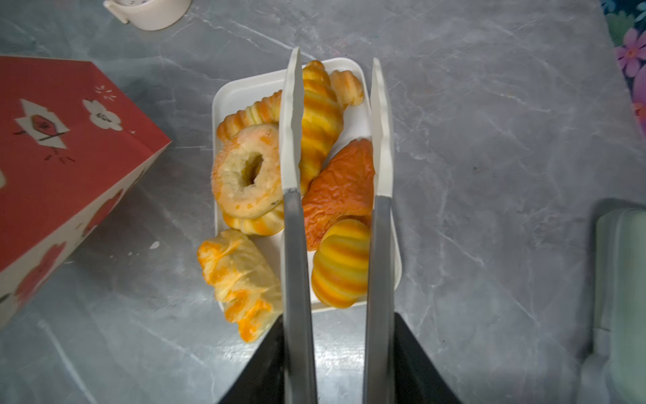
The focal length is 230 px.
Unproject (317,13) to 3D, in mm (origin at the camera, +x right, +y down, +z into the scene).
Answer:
(-34, -270, 360)

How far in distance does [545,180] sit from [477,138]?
91 mm

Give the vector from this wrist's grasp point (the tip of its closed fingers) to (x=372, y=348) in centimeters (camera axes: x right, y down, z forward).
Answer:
(1.3, -0.3, -1.9)

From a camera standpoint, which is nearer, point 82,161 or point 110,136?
point 82,161

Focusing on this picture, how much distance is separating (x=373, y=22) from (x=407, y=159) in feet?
0.696

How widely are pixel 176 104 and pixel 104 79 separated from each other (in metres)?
0.081

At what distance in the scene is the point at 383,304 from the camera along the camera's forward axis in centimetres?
8.1

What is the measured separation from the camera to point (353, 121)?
0.311 m

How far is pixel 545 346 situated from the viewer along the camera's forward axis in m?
0.239

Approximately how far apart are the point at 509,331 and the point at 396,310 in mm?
120

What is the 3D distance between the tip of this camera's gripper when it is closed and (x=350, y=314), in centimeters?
18.8

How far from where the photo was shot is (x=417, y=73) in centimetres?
32.1

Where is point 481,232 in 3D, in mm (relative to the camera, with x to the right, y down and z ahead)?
(169, 41, 269)

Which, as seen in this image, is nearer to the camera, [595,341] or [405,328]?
[405,328]

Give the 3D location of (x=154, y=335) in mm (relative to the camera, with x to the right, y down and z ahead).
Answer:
(-228, 162, 280)

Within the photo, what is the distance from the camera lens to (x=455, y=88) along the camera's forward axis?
0.311 metres

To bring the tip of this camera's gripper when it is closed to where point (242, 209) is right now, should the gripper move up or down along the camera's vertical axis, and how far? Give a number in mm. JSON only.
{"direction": "up", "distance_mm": 38}

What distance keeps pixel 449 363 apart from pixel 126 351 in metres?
0.383

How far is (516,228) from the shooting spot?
0.875ft

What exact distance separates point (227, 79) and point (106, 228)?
0.859 ft

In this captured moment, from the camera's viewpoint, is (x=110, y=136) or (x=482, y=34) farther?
(x=482, y=34)

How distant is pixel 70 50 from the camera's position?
0.389m

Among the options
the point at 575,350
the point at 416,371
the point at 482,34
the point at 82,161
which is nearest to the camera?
the point at 416,371

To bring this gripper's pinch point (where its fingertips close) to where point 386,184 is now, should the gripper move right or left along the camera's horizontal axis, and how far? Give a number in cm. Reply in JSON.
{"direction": "right", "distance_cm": 2.2}

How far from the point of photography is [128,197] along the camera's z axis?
1.056ft

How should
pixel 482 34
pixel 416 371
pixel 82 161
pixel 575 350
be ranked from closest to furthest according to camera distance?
1. pixel 416 371
2. pixel 82 161
3. pixel 575 350
4. pixel 482 34

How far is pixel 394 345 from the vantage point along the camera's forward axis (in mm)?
80
